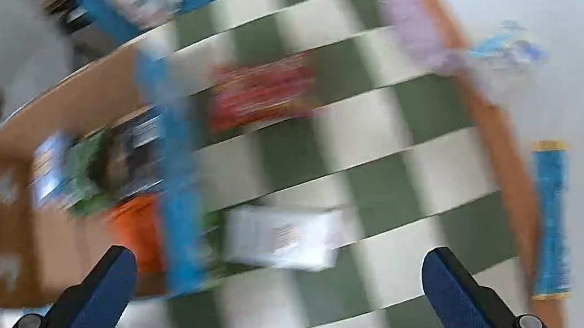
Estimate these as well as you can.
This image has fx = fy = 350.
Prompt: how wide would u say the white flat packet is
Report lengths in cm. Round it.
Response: Around 6 cm.

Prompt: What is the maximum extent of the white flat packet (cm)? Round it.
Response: Around 13 cm.

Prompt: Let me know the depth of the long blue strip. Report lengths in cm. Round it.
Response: Around 29 cm.

